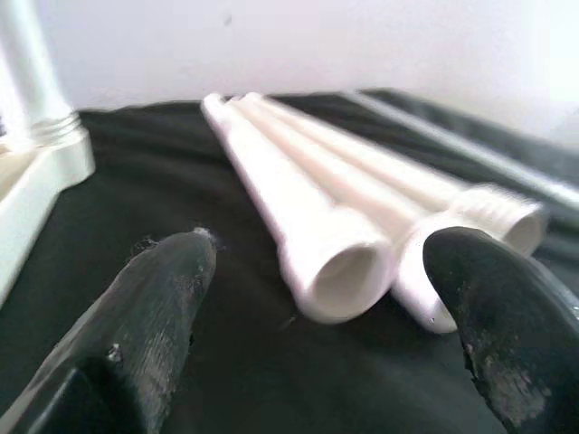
1. The surface at <458, 146> closer than 70 centimetres to the lens? Return a boolean.
True
2. which is nearer, the surface at <555, 165> or the surface at <525, 387>
surface at <525, 387>
3. The surface at <417, 199> and the surface at <526, 288>: which of them is farther from the lens?
surface at <417, 199>
4. Say the depth of the surface at <550, 174>. Use centimeters. Leave out the unit.
30.9
5. Range to the surface at <220, 16>, in centimeters? Leave out the unit.
47.6
6. How distant is the surface at <220, 16> from the surface at <526, 288>, in centimeters? Leave out the unit.
50.7
7. Give an estimate of the distance between the surface at <525, 387> and the surface at <458, 146>. Use centimeters. Leave out the unit.
35.4
8. Not the pixel distance, the real one: how far is the surface at <417, 199> from the surface at <555, 165>, in centimeters? Leave out the unit.
22.9
